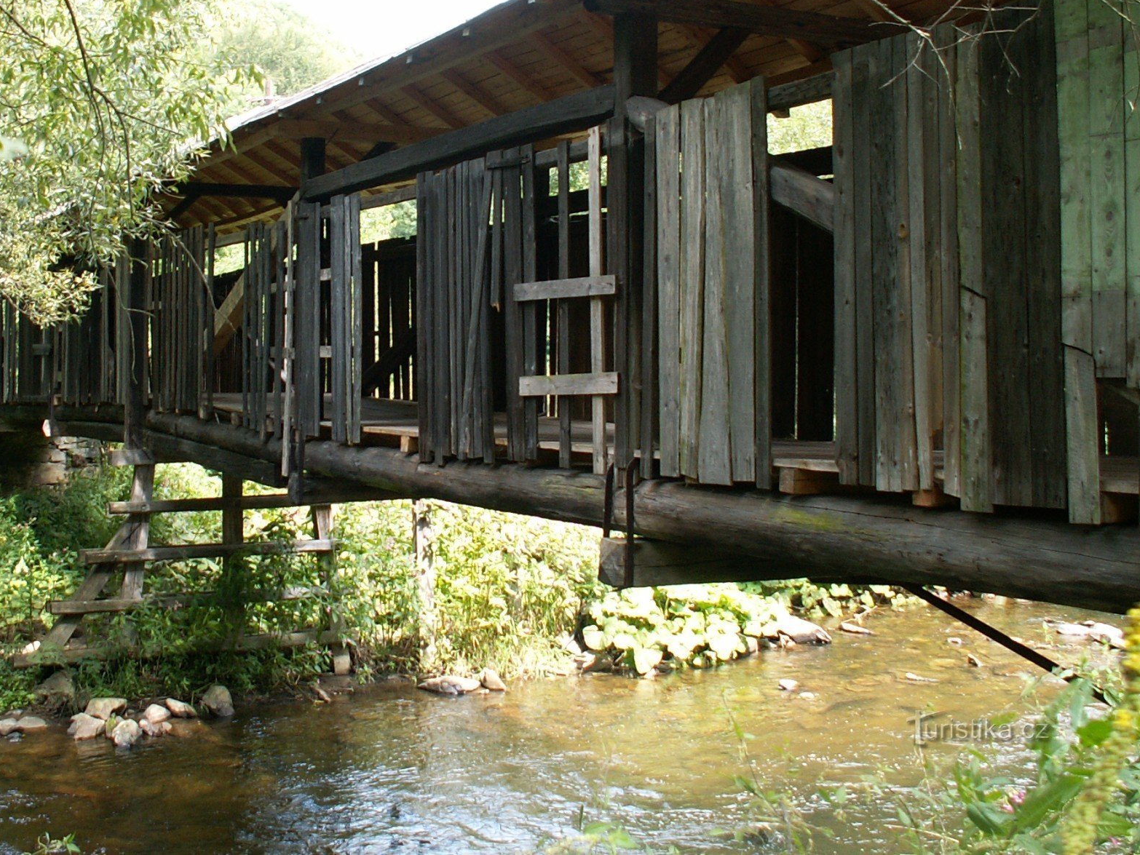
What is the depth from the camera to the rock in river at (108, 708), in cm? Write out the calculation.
Edges: (85, 708), (126, 708)
Physical size across the line of sight ~ 31.2 cm
Size in pixels = 126 - 85 = 41 px
Focal length ~ 1180 px
Distance = focal length * physical size / size in pixels = 1180 * 31.2 / 41 = 898.0 cm
